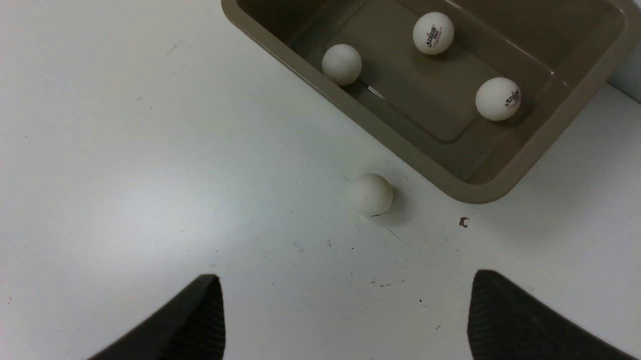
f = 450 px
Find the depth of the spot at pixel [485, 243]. 42.1 cm
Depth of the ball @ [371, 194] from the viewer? 40.8 cm
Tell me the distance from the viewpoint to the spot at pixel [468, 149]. 44.9 cm
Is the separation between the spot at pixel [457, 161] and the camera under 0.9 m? yes
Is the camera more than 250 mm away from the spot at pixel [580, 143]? yes
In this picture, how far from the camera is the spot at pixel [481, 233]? 42.4 cm
